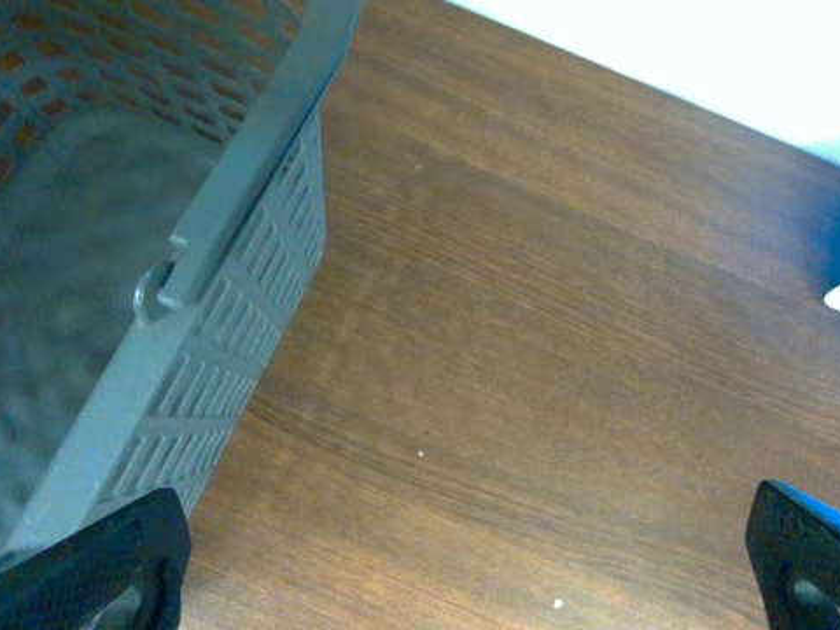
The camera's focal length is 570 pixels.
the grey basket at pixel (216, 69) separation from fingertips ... 38 centimeters
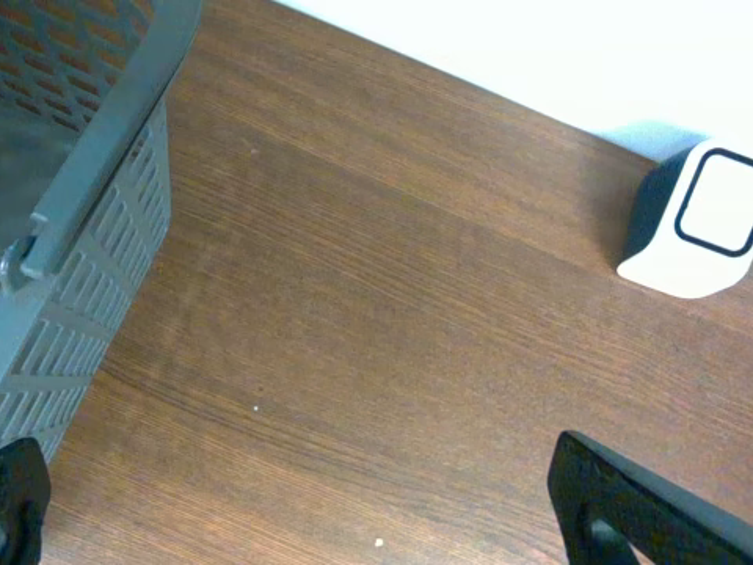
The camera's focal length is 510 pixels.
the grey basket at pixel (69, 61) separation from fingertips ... 38 centimeters
